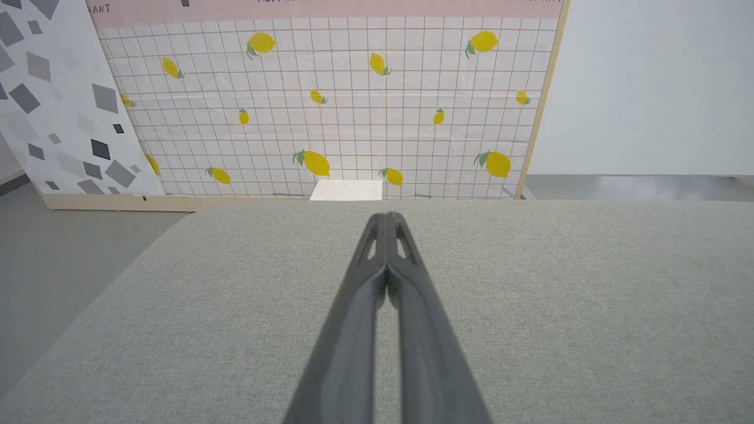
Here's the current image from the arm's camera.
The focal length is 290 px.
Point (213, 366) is 0 centimetres above the work surface.
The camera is 23 centimetres above the work surface.
